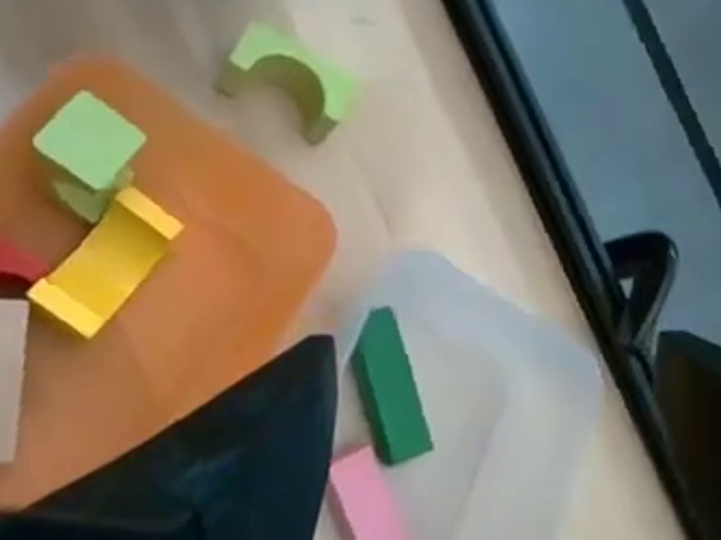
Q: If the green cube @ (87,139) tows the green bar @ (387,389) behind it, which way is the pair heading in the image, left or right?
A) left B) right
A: A
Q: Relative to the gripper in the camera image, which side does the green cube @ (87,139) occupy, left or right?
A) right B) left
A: B
